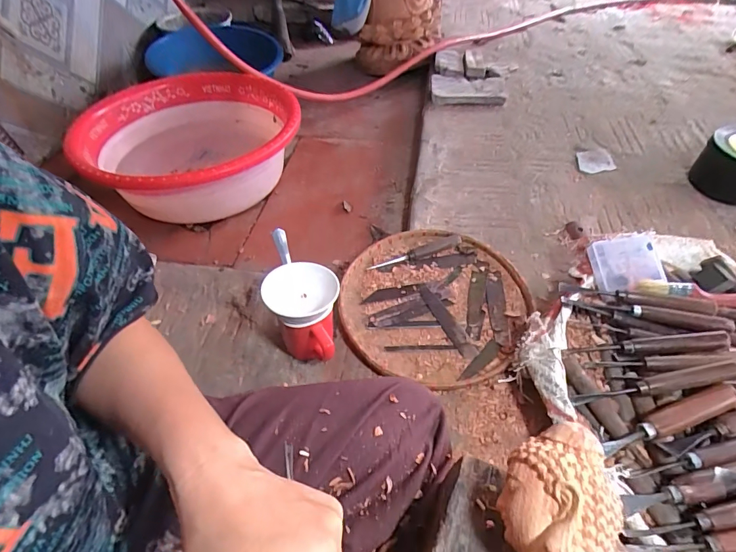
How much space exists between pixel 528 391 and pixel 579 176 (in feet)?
1.730

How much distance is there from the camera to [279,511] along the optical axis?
21.6cm

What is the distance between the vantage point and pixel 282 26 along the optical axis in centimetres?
194.0

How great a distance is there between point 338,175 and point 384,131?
0.288 metres

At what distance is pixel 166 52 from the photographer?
1328 mm

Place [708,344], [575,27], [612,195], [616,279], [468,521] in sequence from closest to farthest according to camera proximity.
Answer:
[468,521] < [708,344] < [616,279] < [612,195] < [575,27]

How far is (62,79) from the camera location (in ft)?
3.554

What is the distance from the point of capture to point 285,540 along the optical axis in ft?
0.659

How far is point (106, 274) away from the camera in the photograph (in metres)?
0.268

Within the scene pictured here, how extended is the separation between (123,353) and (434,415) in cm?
28.7

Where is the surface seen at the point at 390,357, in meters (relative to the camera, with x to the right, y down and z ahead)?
(0.033, 0.117, 0.590)

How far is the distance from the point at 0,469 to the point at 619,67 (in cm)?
139.0

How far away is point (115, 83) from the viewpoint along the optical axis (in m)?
1.361

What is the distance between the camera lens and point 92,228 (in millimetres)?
250

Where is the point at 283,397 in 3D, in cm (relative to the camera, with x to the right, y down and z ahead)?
(-8.6, 12.5, 42.0)

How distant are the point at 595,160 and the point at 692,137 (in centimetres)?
23.2

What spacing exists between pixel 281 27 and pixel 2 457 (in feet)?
7.116

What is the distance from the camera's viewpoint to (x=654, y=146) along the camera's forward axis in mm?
885

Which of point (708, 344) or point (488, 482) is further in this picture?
point (708, 344)

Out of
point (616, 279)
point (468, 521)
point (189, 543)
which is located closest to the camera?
point (189, 543)

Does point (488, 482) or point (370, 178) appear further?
point (370, 178)

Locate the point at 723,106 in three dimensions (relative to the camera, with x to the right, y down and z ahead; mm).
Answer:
(832, -398, 962)

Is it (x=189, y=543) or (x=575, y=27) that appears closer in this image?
(x=189, y=543)
